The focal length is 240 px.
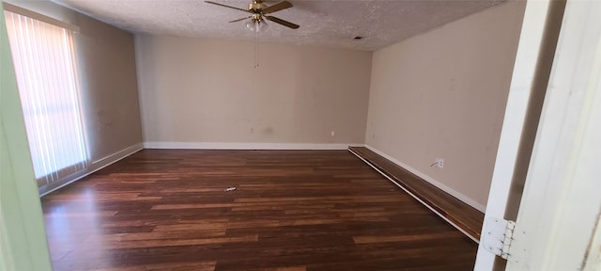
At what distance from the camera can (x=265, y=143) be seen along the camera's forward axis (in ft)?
17.2

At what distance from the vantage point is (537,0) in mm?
471

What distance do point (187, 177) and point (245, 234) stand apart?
1.73 metres

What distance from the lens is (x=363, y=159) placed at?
4.55 metres

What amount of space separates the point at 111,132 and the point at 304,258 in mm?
3990

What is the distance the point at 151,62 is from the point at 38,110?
226cm

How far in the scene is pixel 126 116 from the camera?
4.31m

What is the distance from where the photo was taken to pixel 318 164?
427 cm

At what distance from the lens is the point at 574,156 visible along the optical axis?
1.36 ft

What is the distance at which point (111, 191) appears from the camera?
2.86 m

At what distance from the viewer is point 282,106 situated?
5.16 m

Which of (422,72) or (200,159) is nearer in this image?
(422,72)

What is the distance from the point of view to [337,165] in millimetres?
4250

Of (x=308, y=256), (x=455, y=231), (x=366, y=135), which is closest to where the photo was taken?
(x=308, y=256)

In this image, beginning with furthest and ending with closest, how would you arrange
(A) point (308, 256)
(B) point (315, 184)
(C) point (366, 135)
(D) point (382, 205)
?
(C) point (366, 135) > (B) point (315, 184) > (D) point (382, 205) > (A) point (308, 256)

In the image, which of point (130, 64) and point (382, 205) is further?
point (130, 64)

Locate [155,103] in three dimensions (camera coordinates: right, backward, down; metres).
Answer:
(-2.94, -4.77, -0.64)

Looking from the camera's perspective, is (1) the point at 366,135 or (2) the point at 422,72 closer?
(2) the point at 422,72

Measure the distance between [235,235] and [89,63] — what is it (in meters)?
3.45

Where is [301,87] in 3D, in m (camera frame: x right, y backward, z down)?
(0.03, -5.13, -1.06)

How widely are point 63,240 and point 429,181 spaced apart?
4.06 m

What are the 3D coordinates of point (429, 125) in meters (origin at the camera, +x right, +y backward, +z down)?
(1.86, -3.39, -0.14)

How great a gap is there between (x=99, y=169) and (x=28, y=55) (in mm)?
1751
